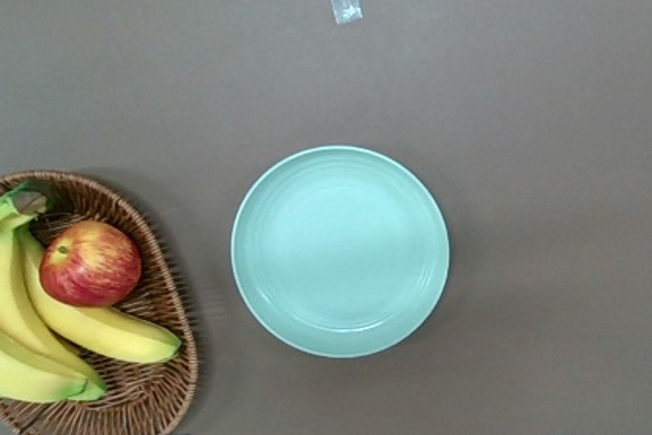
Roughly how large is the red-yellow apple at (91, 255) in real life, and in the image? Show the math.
Physical size ≈ 7.2 cm
Edges: (91, 221), (91, 306)
Size in pixels = 306 - 221 = 85 px
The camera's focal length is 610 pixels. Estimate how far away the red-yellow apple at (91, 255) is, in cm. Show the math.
Depth = focal length × physical size / size in pixels = 610 × 7.2 / 85 = 51.7 cm
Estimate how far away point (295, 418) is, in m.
0.609
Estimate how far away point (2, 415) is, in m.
0.575
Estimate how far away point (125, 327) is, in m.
0.546
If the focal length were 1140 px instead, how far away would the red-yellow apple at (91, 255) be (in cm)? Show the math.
Depth = focal length × physical size / size in pixels = 1140 × 7.2 / 85 = 96.6 cm
